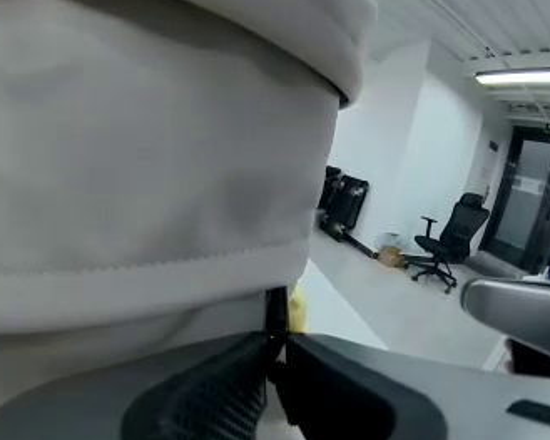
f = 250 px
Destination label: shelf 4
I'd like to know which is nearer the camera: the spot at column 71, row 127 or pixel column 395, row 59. spot at column 71, row 127
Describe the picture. A large pale grey, stitched surface fills much of the view above a dark gripper, with a white-walled room, a black office chair and a glass door in the background.
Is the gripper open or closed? The gripper looks closed.
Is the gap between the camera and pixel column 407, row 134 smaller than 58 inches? No
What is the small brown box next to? The black office chair
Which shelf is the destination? Shelf 4
